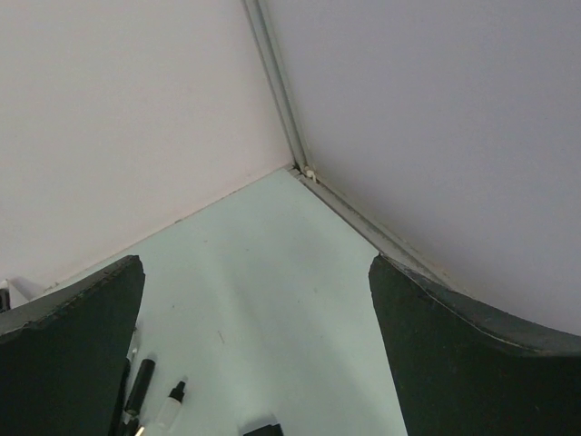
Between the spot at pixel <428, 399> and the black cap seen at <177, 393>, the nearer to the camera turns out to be the spot at pixel <428, 399>.
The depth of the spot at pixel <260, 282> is 561mm.
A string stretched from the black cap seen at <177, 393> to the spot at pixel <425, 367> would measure 414mm.
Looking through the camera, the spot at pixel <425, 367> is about 105mm away.
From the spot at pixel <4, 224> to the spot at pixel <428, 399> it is 748mm.
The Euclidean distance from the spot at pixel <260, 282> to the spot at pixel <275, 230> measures 113mm.
